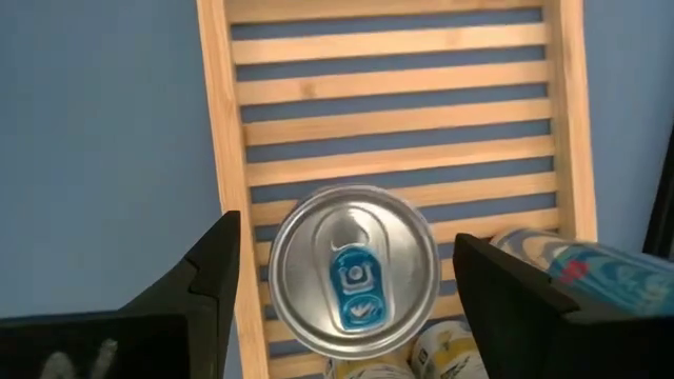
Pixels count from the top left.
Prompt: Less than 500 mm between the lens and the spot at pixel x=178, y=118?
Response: yes

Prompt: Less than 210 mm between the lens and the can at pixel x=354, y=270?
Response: yes

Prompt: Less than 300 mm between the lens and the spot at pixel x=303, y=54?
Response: yes

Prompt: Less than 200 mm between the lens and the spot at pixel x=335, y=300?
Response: yes

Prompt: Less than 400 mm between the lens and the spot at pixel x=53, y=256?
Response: yes

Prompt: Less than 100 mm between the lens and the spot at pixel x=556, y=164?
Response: no

